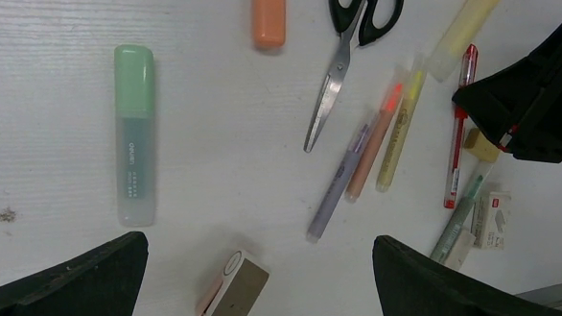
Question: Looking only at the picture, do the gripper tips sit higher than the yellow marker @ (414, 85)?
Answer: no

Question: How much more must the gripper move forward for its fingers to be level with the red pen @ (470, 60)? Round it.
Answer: 23 centimetres

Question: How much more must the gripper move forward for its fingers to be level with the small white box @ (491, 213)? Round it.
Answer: 14 centimetres

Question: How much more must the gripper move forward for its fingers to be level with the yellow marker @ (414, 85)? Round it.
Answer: 20 centimetres

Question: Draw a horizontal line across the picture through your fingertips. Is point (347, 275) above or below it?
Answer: below

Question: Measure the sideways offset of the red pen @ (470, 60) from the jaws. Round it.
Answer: right 18 centimetres

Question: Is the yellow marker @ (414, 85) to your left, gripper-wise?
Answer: no

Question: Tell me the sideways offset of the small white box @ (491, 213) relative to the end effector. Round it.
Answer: right 22 centimetres

